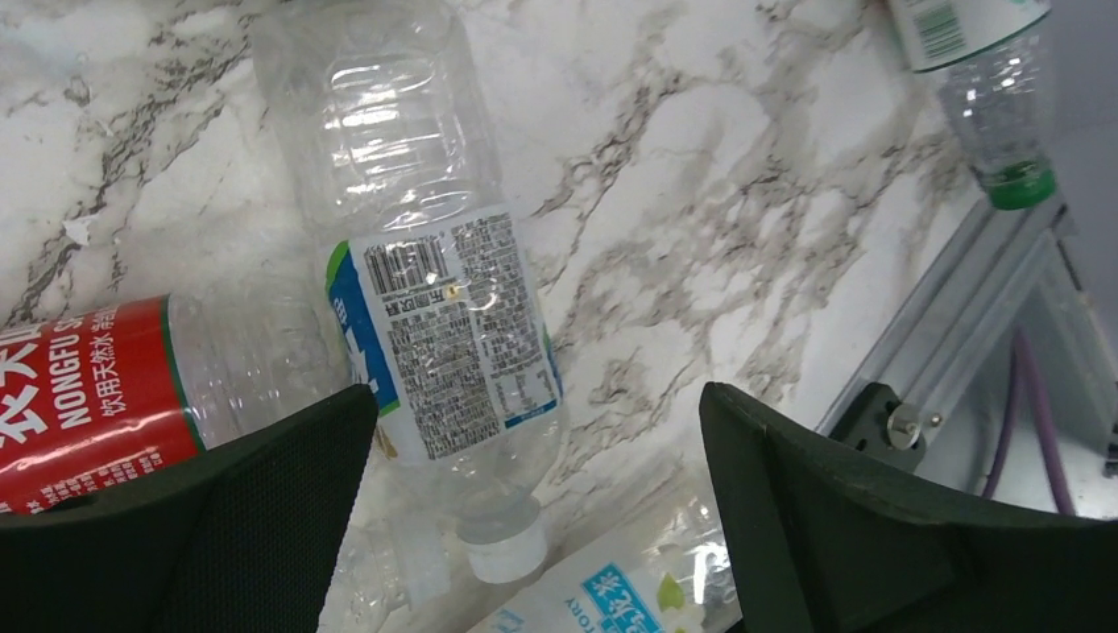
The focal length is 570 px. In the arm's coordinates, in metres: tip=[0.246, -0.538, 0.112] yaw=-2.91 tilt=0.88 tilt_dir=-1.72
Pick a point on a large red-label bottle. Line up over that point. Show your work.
Large red-label bottle: at (95, 414)
Going straight down, the gripper lands at: (495, 374)
Offset right in the picture ≈ -0.102 m
Offset up in the picture ≈ -0.004 m
Picture right, in the arm's axes = (cos(yaw), sin(yaw)) = (cos(-2.91), sin(-2.91)) = (-0.973, -0.230)
Picture up, in the arm's axes = (-sin(yaw), cos(yaw)) = (0.230, -0.973)
Move = offset right × picture right + offset up × picture up = -0.102 × (-0.973, -0.230) + (-0.004) × (0.230, -0.973) = (0.098, 0.027) m
Goal = tip + move = (0.246, -0.538) + (0.098, 0.027) = (0.344, -0.511) m
Distance to move = √(0.098² + 0.027²) = 0.102 m
Lined up before moving (within 0.02 m)? 0.102 ≥ 0.02, so no
